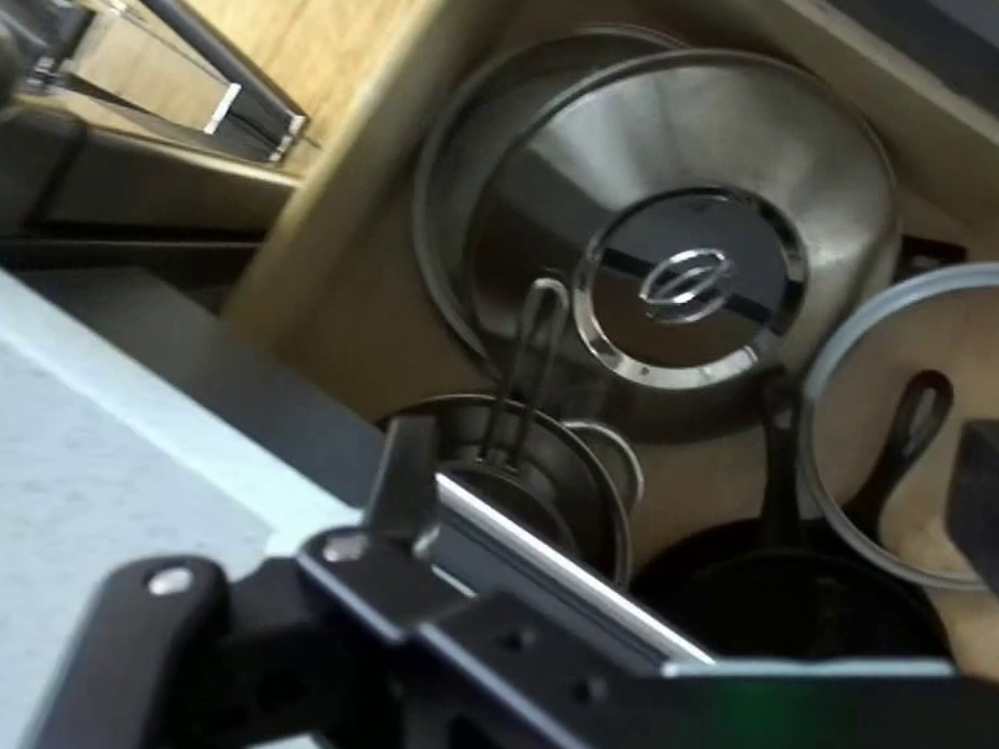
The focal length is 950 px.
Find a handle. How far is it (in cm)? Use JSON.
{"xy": [928, 394], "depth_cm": 71.6}
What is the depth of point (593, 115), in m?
0.62
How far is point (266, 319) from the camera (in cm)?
58.9
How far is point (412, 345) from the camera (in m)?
0.73
